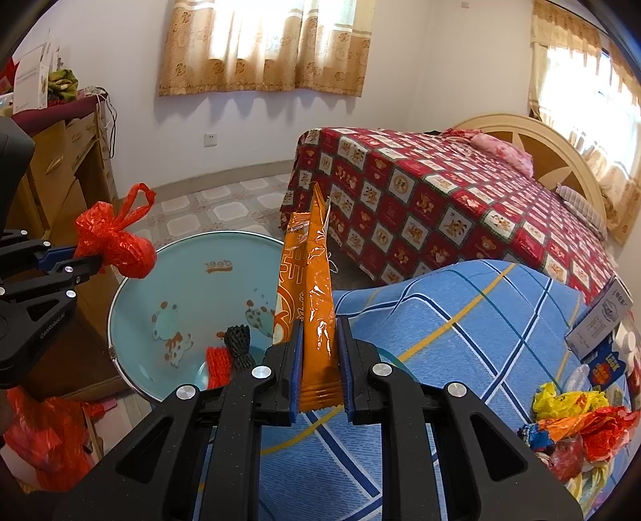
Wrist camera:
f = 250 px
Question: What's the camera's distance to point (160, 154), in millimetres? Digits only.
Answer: 1206

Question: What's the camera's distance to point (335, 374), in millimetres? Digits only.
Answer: 93

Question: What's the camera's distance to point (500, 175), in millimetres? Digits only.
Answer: 1008

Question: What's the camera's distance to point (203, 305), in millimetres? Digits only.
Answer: 332

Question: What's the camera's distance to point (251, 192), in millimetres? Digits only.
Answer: 1599

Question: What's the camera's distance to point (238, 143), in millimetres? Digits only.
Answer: 1510

